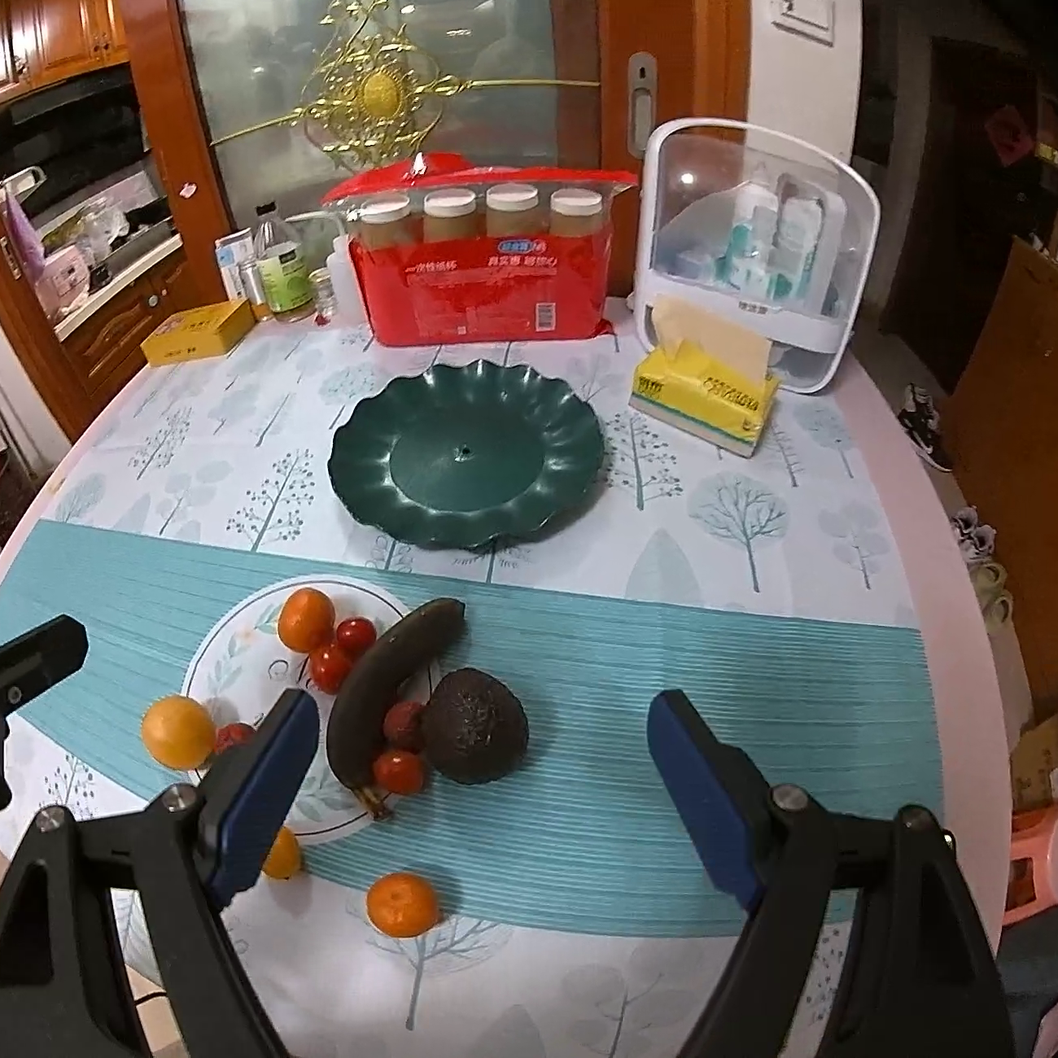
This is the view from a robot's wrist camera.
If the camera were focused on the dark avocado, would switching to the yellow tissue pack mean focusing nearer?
no

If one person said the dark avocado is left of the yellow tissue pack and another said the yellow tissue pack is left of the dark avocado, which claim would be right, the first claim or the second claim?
the first claim

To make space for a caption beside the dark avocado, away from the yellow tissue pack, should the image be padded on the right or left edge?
left

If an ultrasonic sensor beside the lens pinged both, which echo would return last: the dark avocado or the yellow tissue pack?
the yellow tissue pack

